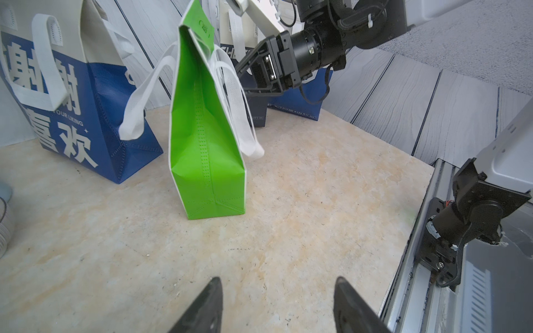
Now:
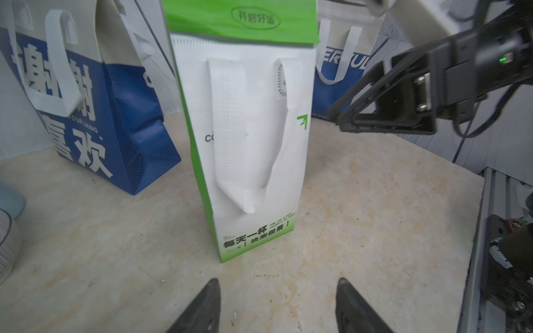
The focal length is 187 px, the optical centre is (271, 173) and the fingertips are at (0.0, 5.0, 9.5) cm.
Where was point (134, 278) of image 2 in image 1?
[121, 254]
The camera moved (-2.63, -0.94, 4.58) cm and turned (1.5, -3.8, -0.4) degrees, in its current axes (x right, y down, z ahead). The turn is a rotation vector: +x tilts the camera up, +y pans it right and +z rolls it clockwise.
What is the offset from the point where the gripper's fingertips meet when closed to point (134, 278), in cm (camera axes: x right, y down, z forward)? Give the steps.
Match in image 1: (121, 254)
Lens distortion: small
Corrected for the turn = (121, 254) rotated by (-1.5, 3.8, 0.4) degrees = (138, 255)
Disparity in y = 255 - 278 = -23 px
Pixels from centre = 255 - 173 = 82 px
Depth = (focal length * move down - pixels from centre * move ahead) / disparity = (187 * (-0.94) - 82 * 4.58) / (-23) = (-175.78 - 375.56) / (-23) = -551.34 / (-23) = 24.0 cm
Right of the camera ~ -17.8 cm
Down from the camera ~ 12.7 cm
From the fingertips = (right, down, depth) - fingertips = (-17.8, 12.7, 24.0) - (0.0, 5.0, 9.5) = (-17.8, 7.7, 14.5) cm
Between the fingers? no
